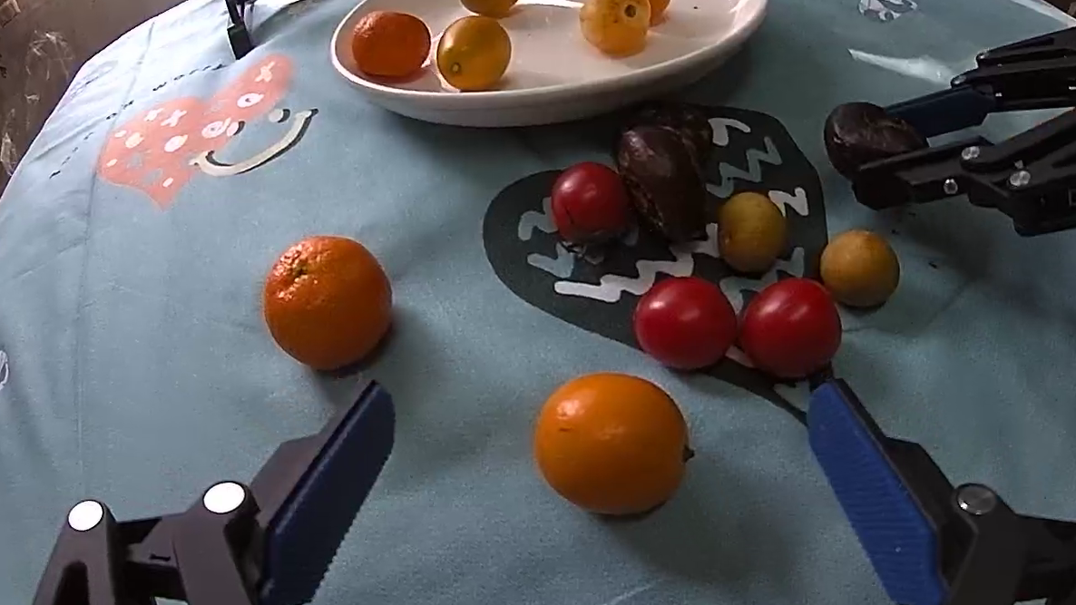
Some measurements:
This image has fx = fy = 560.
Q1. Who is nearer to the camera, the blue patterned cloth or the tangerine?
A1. tangerine

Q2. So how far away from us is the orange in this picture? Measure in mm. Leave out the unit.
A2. 124

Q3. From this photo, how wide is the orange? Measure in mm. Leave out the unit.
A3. 38

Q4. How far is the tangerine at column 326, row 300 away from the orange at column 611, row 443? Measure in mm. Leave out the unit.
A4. 98

